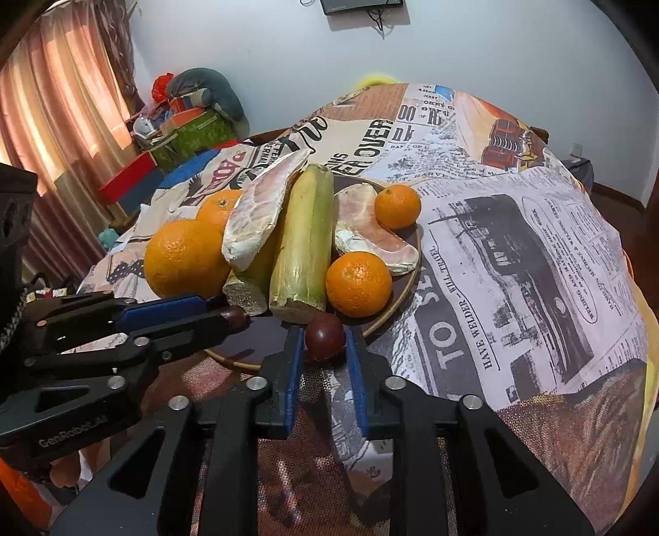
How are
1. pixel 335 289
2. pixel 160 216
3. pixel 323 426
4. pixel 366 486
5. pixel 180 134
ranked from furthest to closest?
pixel 180 134 → pixel 160 216 → pixel 335 289 → pixel 323 426 → pixel 366 486

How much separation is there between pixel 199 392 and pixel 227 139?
1737 mm

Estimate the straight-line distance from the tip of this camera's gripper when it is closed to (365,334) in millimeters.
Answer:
22

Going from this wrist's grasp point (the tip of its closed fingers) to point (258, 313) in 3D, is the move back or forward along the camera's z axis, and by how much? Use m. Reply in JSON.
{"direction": "forward", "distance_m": 0.044}

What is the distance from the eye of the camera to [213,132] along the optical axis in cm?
134.4

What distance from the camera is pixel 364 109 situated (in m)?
0.440

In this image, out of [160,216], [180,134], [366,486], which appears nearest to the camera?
[366,486]

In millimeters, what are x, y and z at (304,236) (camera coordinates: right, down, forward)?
(-11, -22, 152)

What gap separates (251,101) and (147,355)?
1735 mm

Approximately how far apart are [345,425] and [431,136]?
0.428 metres

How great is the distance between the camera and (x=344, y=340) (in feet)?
0.403

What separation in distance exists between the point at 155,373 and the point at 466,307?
16.5 centimetres

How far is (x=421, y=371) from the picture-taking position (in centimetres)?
11.9

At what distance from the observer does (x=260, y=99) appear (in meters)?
1.311

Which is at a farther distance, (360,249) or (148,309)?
(360,249)

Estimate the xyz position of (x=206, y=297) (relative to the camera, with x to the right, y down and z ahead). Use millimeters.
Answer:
(-80, 16, 164)

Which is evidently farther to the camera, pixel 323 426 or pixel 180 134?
pixel 180 134

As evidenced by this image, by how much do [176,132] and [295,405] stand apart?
63.84 inches

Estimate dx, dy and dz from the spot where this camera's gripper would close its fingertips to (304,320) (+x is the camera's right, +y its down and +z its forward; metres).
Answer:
(-0.011, -0.009, 0.023)

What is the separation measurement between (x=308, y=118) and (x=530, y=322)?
0.639 meters

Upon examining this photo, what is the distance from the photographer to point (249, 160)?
39.4cm

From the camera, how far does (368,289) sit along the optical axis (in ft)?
0.424

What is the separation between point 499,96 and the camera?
842 millimetres

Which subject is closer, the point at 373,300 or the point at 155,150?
the point at 373,300

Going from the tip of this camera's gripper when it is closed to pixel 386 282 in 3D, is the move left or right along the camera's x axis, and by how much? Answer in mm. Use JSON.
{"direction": "right", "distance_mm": 33}

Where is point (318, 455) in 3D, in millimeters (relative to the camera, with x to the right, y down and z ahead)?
(-2, 89, 102)

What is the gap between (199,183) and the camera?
0.366m
